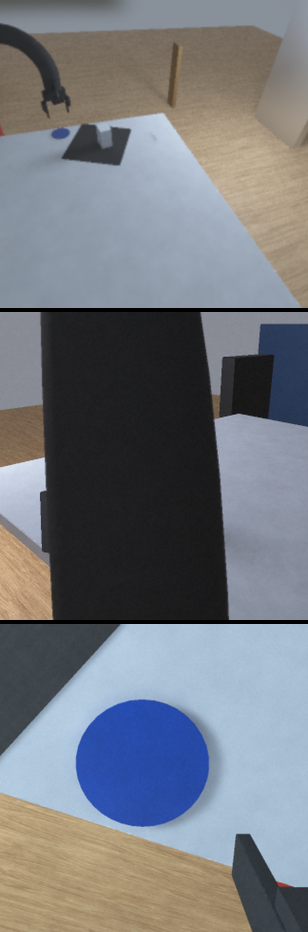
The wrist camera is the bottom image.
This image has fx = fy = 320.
- the coaster near (x=142, y=763) range from camera: 21.5 cm
- depth of point (x=211, y=715): 20.9 cm
- point (x=258, y=733) camera distance: 21.4 cm
